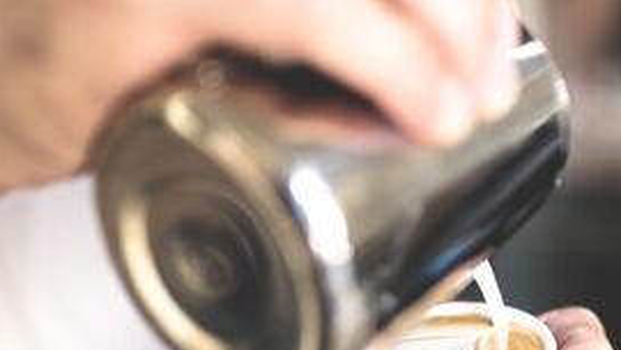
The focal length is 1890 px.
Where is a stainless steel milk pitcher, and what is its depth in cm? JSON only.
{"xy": [309, 215], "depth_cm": 45.1}
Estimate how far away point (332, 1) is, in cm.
45.3
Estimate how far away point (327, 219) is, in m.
0.454
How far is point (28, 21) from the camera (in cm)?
47.8
